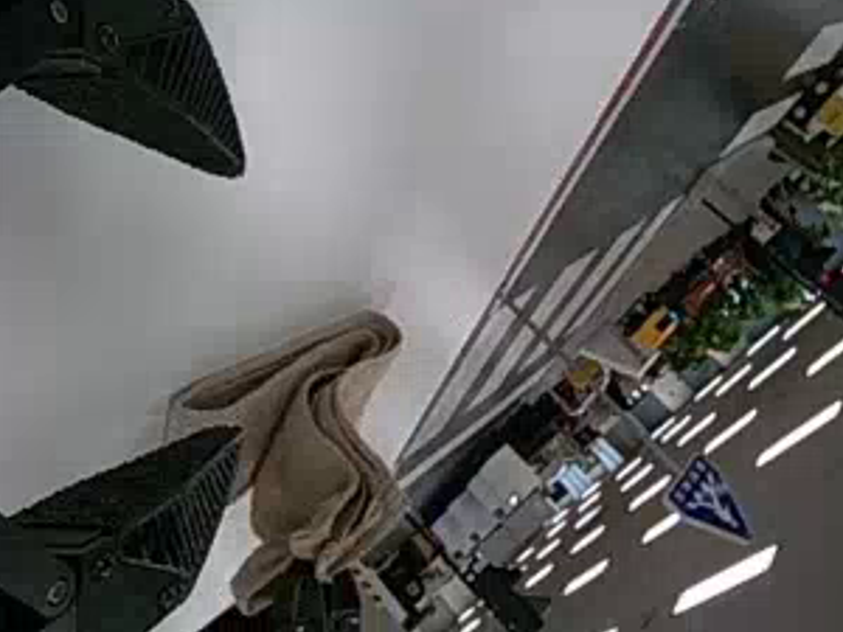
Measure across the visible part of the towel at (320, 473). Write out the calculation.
True span ~ 15.7 cm
Opposite edges: (270, 352), (356, 559)
Apparent span = sqrt((356 - 270)**2 + (559 - 352)**2) = 224 px
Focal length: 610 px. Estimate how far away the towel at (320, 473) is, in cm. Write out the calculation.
Depth = focal length * true span / apparent span = 610 * 15.7 / 224 = 42.8 cm
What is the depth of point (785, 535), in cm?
488.8
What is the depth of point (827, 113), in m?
7.24
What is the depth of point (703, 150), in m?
5.34
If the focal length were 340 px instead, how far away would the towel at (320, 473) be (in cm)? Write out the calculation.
Depth = focal length * true span / apparent span = 340 * 15.7 / 224 = 23.8 cm
